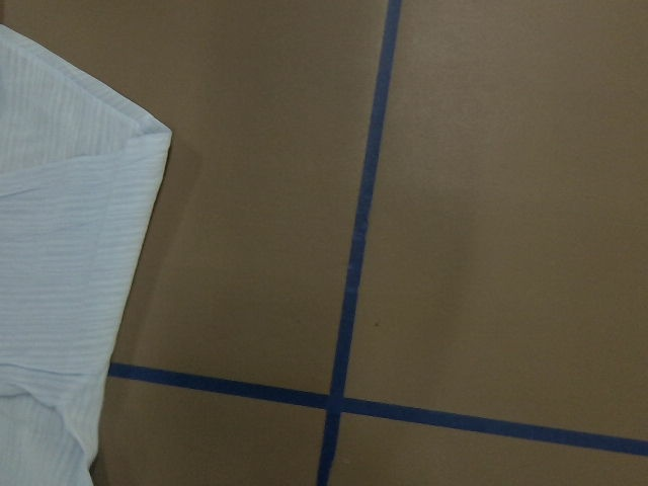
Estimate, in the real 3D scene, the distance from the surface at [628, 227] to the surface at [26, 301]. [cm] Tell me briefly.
It comes to 42.8 centimeters.
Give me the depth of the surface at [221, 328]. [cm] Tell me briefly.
I'd estimate 33.0 centimeters.
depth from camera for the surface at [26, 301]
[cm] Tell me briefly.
It's roughly 33.4 centimeters from the lens.
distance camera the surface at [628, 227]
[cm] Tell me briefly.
The depth is 32.5 centimeters.
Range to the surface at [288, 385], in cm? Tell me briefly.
About 32.3 centimeters from the camera.
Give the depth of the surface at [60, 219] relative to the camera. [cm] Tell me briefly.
About 34.2 centimeters.
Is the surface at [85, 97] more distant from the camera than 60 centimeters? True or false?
false
